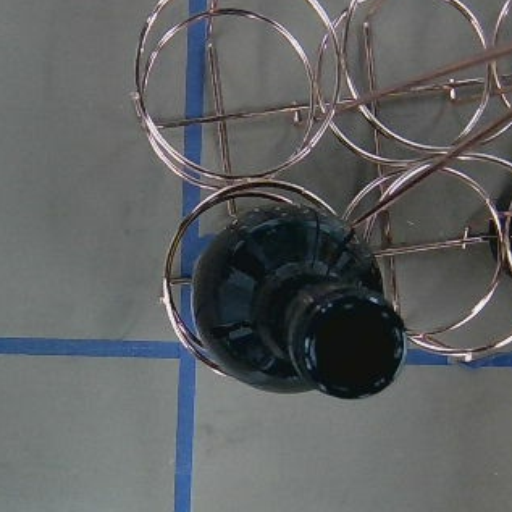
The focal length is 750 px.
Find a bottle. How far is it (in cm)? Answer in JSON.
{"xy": [294, 314], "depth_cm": 20.5}
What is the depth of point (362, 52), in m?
0.419
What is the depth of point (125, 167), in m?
0.426
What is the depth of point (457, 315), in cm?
43.6
